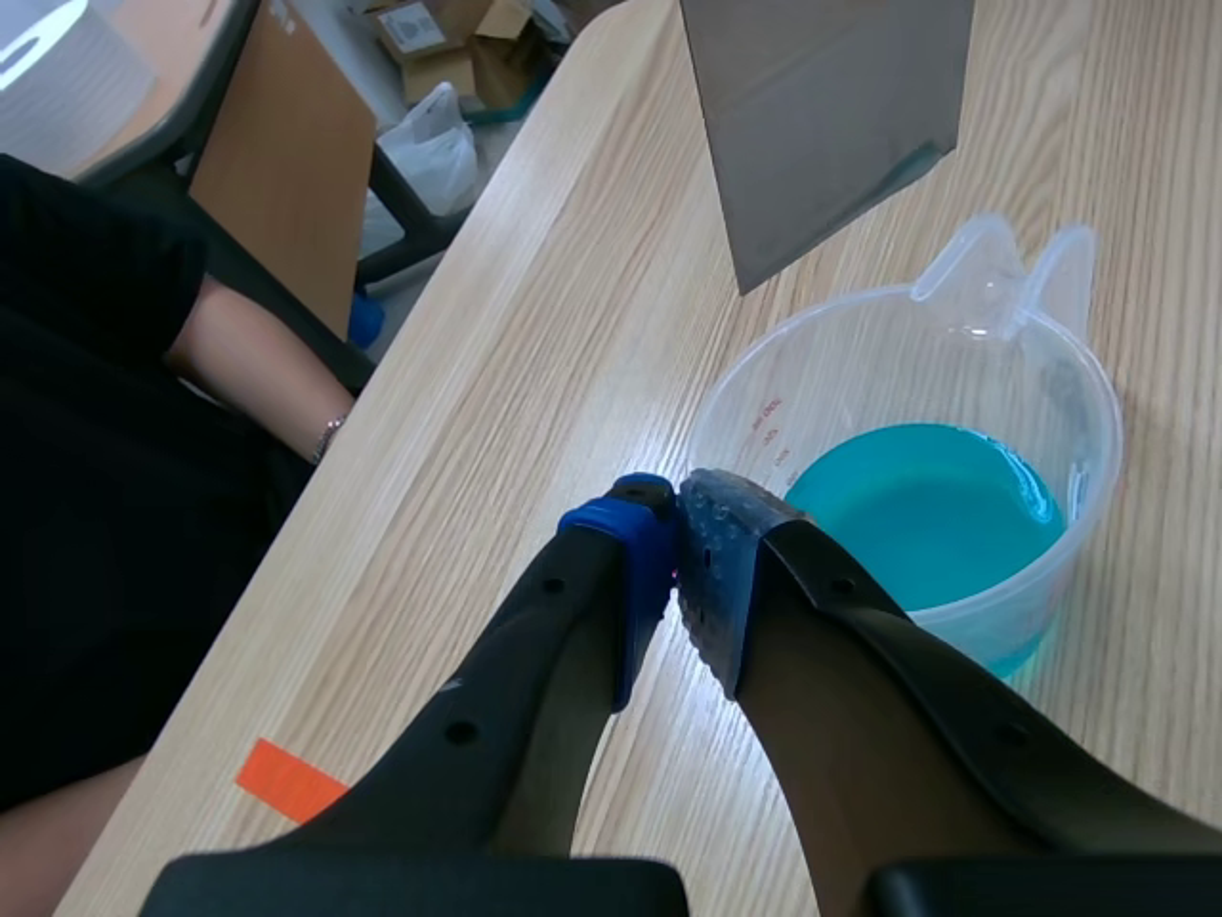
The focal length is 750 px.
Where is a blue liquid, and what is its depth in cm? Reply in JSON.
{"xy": [936, 505], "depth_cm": 23.1}
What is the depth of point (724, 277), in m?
0.34
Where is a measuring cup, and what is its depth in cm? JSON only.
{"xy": [978, 348], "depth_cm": 19.4}
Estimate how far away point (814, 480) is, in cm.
23.7
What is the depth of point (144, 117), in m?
0.93
